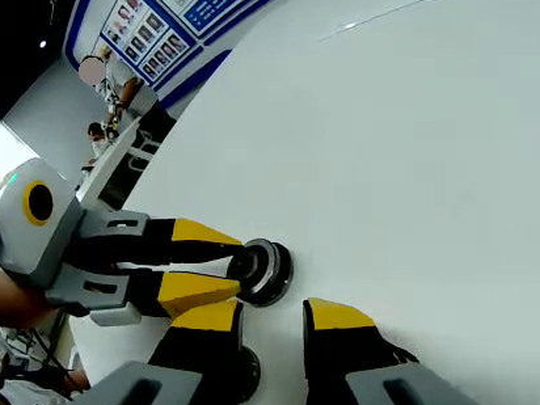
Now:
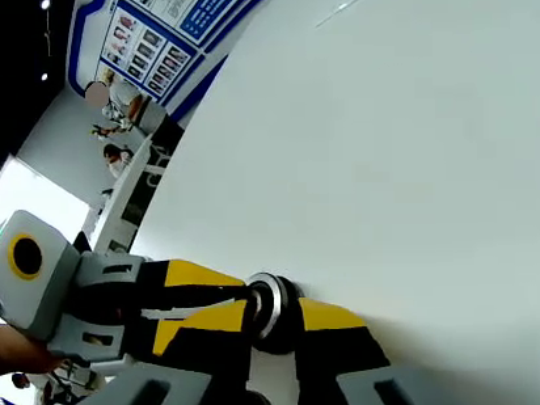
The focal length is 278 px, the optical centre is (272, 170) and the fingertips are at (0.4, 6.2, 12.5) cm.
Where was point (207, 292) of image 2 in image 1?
[210, 249]
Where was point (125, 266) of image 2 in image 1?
[130, 221]
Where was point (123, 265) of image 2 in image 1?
[128, 220]
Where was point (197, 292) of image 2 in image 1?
[201, 248]
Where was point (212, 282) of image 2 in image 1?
[215, 240]
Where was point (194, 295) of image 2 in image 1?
[199, 250]
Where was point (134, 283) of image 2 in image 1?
[140, 237]
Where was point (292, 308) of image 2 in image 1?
[284, 270]
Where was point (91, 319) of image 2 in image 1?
[93, 269]
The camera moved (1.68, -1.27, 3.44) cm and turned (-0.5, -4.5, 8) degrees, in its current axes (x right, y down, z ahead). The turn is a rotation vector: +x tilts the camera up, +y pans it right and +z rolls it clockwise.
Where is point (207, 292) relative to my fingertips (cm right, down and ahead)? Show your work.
In image 1: (210, 249)
Lens distortion: too large to triangulate
Depth: about 13.9 cm
Right of the camera: about -3.5 cm
Down from the camera: about 6.7 cm
From the fingertips = (right, down, depth) - fingertips = (-3.5, 6.7, 13.9) - (0.4, 6.2, 12.5) = (-3.9, 0.5, 1.4) cm
Is that point where the fingertips would close? maybe
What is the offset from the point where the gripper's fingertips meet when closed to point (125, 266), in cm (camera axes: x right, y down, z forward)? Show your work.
In image 1: (130, 221)
Lens distortion: too large to triangulate
Depth: about 15.6 cm
Right of the camera: about -9.7 cm
Down from the camera: about 6.3 cm
From the fingertips = (right, down, depth) - fingertips = (-9.7, 6.3, 15.6) - (0.4, 6.2, 12.5) = (-10.1, 0.1, 3.1) cm
Is that point where the fingertips would close? no
